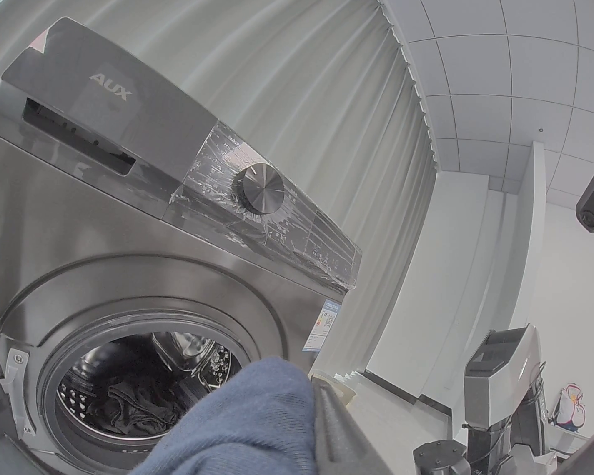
| deeper of the surface at (x=222, y=162) and the surface at (x=473, y=207) | the surface at (x=473, y=207) |
| nearer item, the surface at (x=456, y=208) vs the surface at (x=247, y=187) | the surface at (x=247, y=187) |
| depth of the surface at (x=484, y=154) | 2.06m |
| depth of the surface at (x=485, y=211) | 2.23m |
